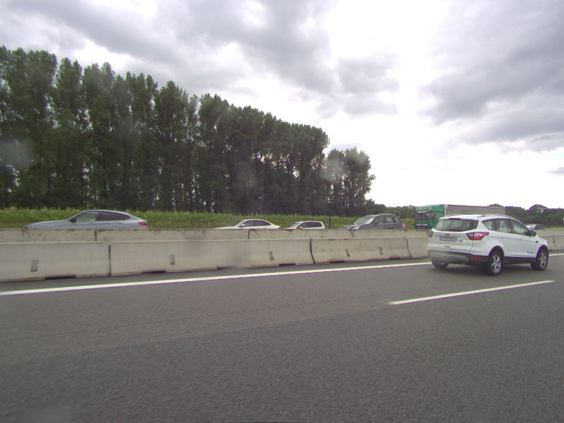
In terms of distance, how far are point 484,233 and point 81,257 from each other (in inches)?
414

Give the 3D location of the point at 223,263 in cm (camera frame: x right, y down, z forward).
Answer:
(-165, 141, 974)

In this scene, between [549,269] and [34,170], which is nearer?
[549,269]

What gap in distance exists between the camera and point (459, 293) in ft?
23.3

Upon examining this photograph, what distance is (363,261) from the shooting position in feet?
37.1

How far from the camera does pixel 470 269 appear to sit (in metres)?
10.0

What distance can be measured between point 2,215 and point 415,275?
4496 centimetres

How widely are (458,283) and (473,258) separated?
247cm

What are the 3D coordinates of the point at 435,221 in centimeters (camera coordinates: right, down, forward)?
(391, 25, 903)

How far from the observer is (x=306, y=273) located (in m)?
9.20

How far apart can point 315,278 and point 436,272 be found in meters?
3.27

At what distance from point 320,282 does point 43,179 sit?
8315 cm

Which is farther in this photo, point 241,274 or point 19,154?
point 19,154

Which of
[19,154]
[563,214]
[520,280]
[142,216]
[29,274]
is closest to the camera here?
[29,274]

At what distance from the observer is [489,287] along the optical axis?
7625 mm

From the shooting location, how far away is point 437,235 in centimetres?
882

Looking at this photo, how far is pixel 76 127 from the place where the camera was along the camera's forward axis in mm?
71030

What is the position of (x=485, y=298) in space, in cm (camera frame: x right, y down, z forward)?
(376, 155, 656)

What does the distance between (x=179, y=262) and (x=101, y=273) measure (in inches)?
73.4

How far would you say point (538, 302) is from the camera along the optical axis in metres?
6.22

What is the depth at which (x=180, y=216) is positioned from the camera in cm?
4817

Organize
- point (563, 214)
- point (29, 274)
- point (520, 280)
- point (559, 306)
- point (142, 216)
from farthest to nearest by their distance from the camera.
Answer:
1. point (563, 214)
2. point (142, 216)
3. point (520, 280)
4. point (29, 274)
5. point (559, 306)
